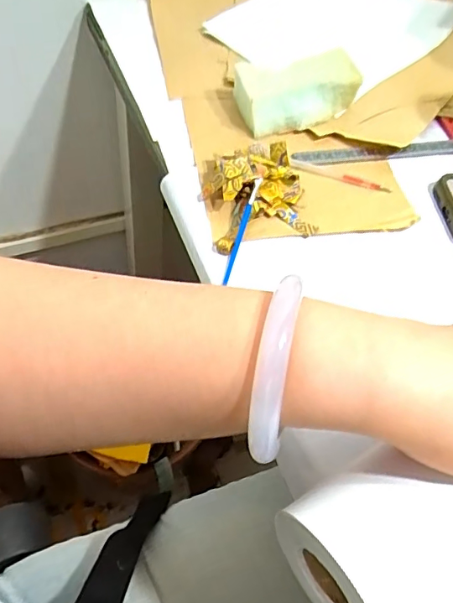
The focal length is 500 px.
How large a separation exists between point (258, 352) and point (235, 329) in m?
0.014

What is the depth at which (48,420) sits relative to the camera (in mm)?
219

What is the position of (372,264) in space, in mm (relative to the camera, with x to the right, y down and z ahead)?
(114, -28, 408)

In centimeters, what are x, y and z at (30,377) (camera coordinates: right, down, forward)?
(-8.5, 3.3, 21.2)

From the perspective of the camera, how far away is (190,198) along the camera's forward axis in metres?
0.446

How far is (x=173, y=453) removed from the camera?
74.2 cm

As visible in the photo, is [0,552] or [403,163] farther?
[403,163]

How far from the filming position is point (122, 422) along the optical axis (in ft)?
0.722

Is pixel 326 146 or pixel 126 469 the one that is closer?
pixel 326 146

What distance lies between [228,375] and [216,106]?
13.41 inches

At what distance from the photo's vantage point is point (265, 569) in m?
0.366

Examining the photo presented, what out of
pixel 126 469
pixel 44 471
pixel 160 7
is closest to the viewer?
pixel 160 7

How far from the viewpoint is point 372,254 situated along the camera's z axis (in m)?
0.408

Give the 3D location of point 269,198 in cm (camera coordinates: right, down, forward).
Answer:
(3.3, -8.0, 40.5)

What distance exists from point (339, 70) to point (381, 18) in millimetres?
180

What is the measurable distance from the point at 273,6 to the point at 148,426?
51.6cm

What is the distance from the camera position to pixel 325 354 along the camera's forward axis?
197 mm

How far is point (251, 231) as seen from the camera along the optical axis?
397 millimetres

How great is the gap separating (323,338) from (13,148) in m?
0.626

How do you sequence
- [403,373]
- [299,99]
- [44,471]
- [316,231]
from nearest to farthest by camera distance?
[403,373] < [316,231] < [299,99] < [44,471]

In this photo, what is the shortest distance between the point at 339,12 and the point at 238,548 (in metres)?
0.568

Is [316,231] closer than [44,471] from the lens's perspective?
Yes

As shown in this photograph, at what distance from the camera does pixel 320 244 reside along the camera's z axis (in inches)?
15.79
